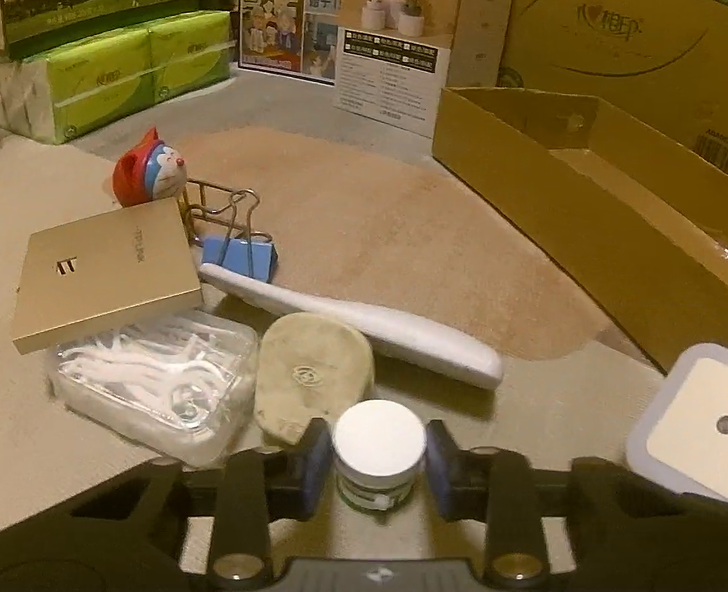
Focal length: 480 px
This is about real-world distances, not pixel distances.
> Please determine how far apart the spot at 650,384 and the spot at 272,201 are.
269 mm
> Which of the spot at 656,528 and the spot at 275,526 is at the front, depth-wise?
the spot at 656,528
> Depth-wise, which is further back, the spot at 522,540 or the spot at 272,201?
the spot at 272,201
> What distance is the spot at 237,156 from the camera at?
382 mm
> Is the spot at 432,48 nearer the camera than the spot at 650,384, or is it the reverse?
the spot at 650,384
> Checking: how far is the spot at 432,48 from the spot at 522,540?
425 mm
